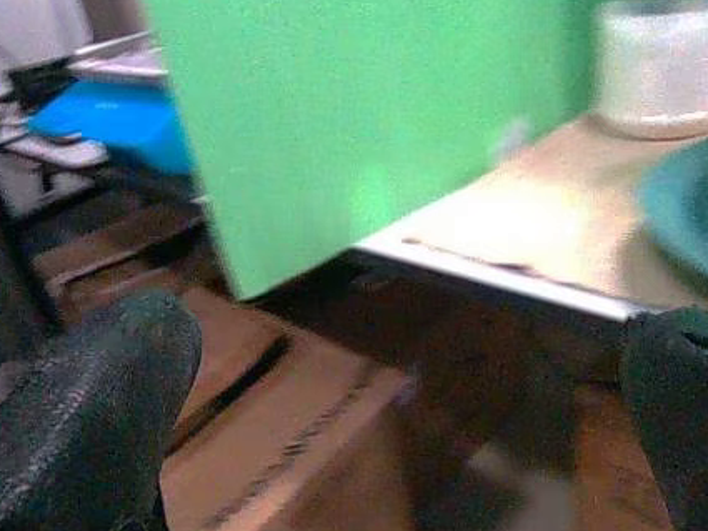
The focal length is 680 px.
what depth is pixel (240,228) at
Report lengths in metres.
0.401
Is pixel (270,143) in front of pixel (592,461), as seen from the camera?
Yes.
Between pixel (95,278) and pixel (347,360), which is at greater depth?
pixel (95,278)
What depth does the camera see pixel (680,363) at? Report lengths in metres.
0.084
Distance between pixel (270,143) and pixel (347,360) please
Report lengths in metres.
0.277
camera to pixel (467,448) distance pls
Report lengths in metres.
1.066
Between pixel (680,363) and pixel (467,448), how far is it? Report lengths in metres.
1.029
